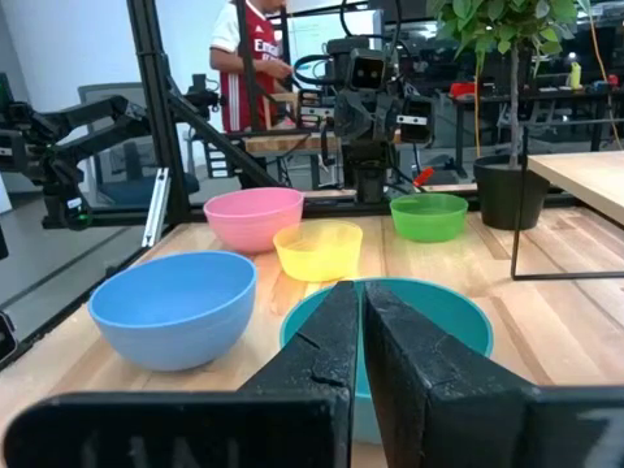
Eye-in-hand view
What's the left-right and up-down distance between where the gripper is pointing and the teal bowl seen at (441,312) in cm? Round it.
Approximately 8 centimetres to the right and 12 centimetres down.
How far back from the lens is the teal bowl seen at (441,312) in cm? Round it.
Close to 34 centimetres.
